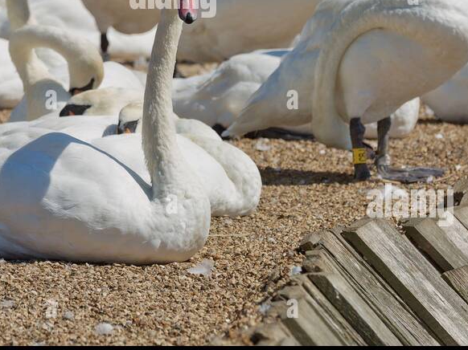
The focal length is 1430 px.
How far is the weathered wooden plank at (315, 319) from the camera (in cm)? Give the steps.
Opposite edges: (285, 287), (346, 345)
Real size ≈ 23.8 cm
Apparent size = sqrt((346 - 285)^2 + (345 - 287)^2) = 84 px
Depth = focal length * real size / apparent size = 1430 * 23.8 / 84 = 405.2 cm
